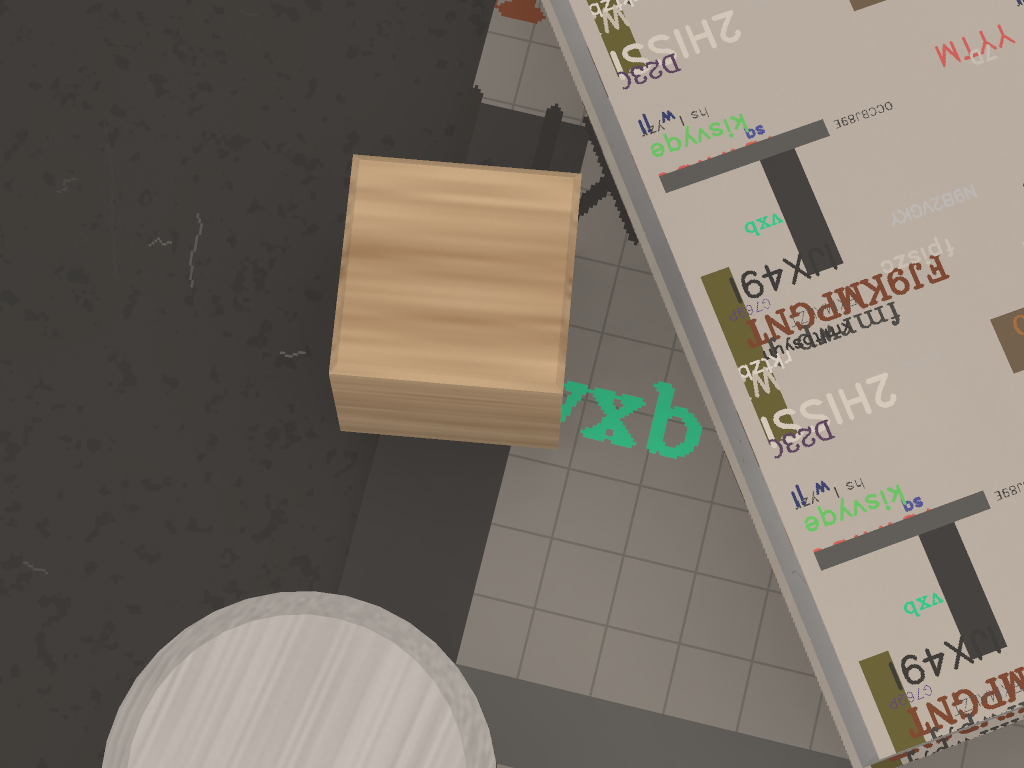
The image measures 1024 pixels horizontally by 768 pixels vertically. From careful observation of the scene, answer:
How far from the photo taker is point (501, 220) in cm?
47.8

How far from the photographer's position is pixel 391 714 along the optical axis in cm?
36.0

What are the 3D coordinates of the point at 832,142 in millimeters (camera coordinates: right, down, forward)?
(59, -44, 496)

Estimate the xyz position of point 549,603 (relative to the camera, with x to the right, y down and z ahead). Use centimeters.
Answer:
(0.7, 4.1, 50.1)

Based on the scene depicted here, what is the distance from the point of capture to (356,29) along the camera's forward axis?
534mm

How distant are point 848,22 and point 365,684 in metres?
0.195

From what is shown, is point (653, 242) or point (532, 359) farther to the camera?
point (653, 242)

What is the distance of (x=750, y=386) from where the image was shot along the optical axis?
0.483 meters

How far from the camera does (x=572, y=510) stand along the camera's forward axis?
50.6cm

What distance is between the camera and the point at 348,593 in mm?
501

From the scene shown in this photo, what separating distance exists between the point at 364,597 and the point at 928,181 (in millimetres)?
128

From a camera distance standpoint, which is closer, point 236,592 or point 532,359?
point 532,359

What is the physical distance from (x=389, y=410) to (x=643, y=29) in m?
0.085

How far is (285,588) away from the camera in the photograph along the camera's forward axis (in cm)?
50.3

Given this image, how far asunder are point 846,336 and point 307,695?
0.160 metres

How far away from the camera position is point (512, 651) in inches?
19.63
